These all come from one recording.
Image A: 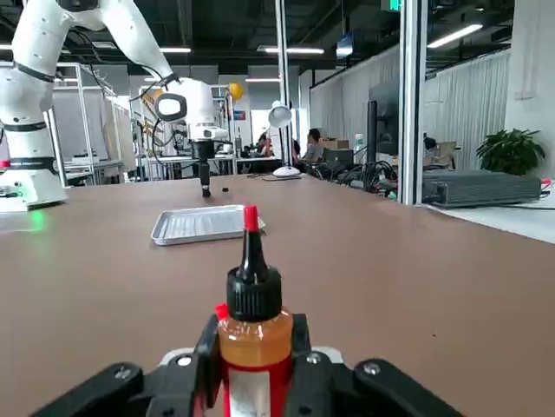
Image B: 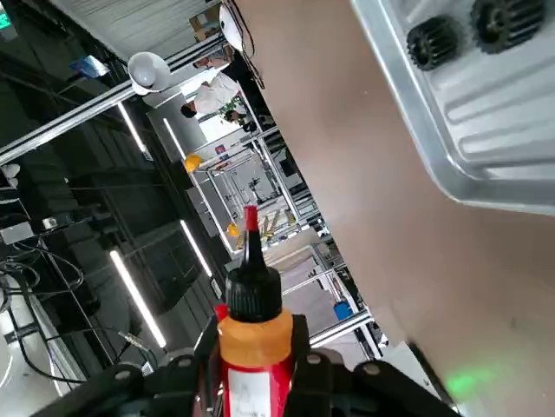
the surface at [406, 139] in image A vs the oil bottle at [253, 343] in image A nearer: oil bottle at [253, 343] in image A
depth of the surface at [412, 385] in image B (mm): 93
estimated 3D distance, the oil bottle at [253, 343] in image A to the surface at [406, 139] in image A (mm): 707
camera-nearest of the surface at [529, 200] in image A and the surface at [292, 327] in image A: surface at [292, 327] in image A
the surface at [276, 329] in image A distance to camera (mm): 124
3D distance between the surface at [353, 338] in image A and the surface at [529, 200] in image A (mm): 763
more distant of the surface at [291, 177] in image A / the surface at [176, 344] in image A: surface at [291, 177] in image A
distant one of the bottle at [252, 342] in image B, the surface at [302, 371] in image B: bottle at [252, 342] in image B
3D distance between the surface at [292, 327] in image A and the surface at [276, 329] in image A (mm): 8
